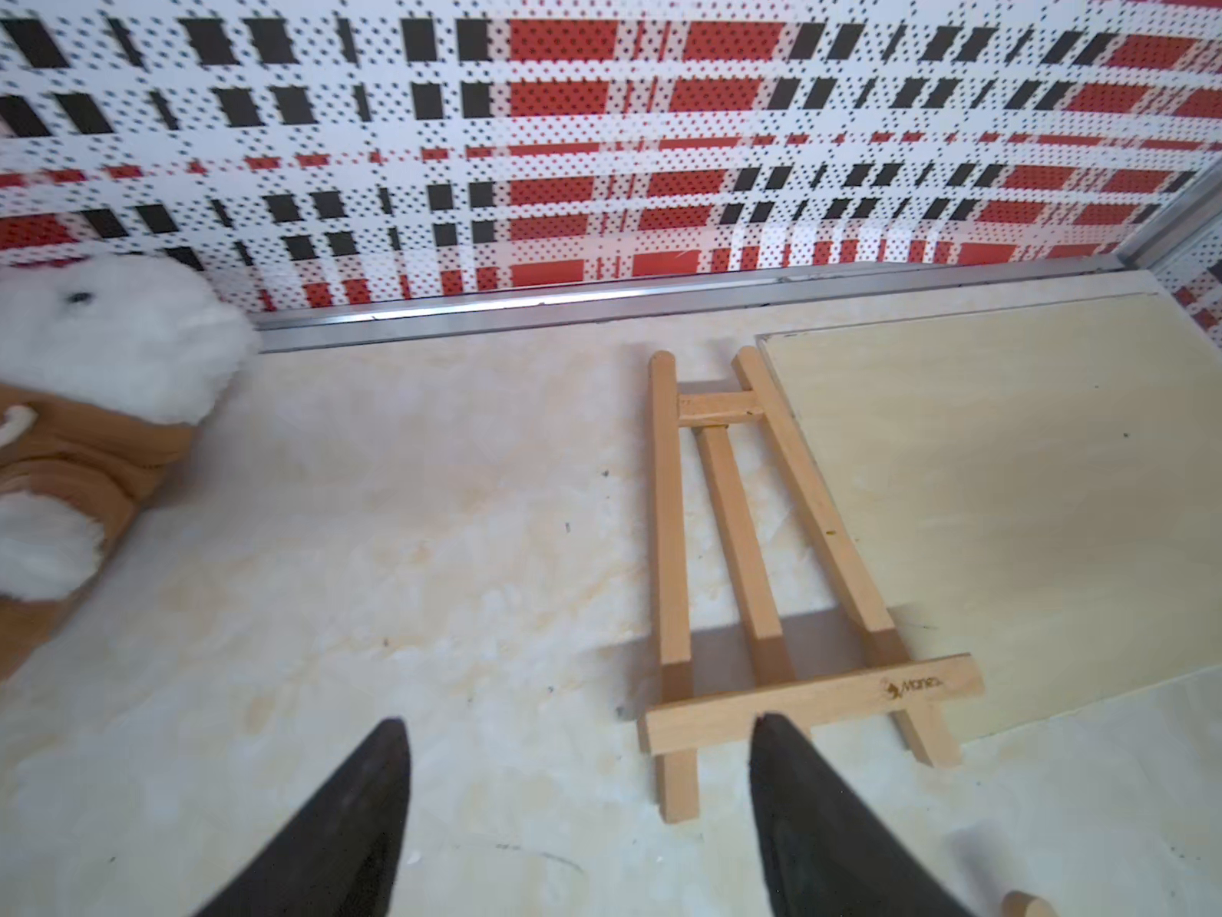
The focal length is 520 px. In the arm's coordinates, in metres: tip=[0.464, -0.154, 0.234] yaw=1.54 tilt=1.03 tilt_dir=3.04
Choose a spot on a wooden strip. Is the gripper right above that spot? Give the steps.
Wooden strip: pixel (706, 721)
Going straight down, the gripper lands at: (536, 778)
Error right in the picture ~ 0.082 m
Error up in the picture ~ 0.022 m
Picture right, in the arm's axes = (cos(yaw), sin(yaw)) = (cos(1.54), sin(1.54)) = (0.031, 1.000)
Picture up, in the arm's axes = (-sin(yaw), cos(yaw)) = (-1.000, 0.031)
Move = error right * picture right + error up * picture up = 0.082 * (0.031, 1.000) + 0.022 * (-1.000, 0.031) = (-0.019, 0.083) m
New position = tip + move = (0.464, -0.154) + (-0.019, 0.083) = (0.445, -0.071) m
Length of the move = sqrt((-0.019)**2 + 0.083**2) = 0.085 m
Lined up (within 0.02 m)? 0.085 >= 0.02, so no
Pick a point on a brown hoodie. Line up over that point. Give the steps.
Brown hoodie: pixel (87, 455)
Going straight down, the gripper lands at: (536, 778)
Error right in the picture ~ -0.234 m
Error up in the picture ~ 0.129 m
Picture right, in the arm's axes = (cos(yaw), sin(yaw)) = (cos(1.54), sin(1.54)) = (0.031, 1.000)
Picture up, in the arm's axes = (-sin(yaw), cos(yaw)) = (-1.000, 0.031)
Move = error right * picture right + error up * picture up = -0.234 * (0.031, 1.000) + 0.129 * (-1.000, 0.031) = (-0.136, -0.230) m
New position = tip + move = (0.464, -0.154) + (-0.136, -0.230) = (0.328, -0.384) m
Length of the move = sqrt((-0.136)**2 + (-0.230)**2) = 0.267 m
Already lined up (within 0.02 m)? 0.267 >= 0.02, so no
